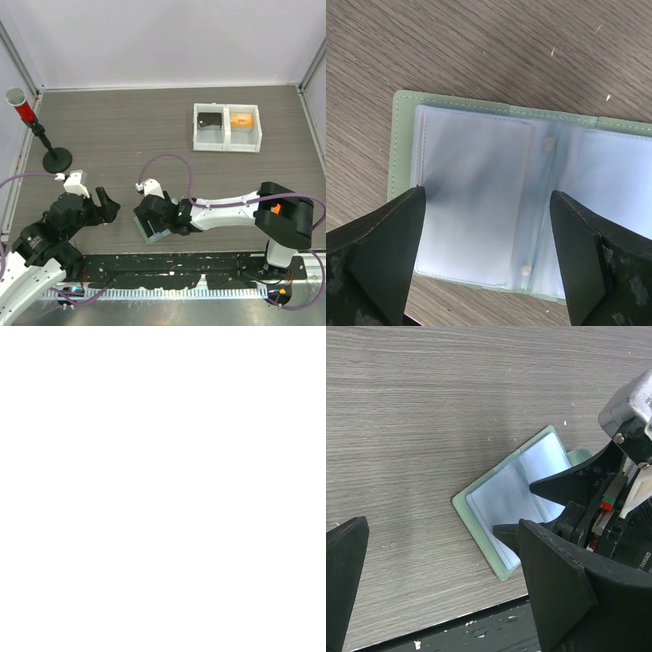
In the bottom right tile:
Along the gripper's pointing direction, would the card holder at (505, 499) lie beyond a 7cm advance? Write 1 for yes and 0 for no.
1
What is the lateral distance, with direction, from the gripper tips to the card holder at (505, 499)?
Right: 66mm
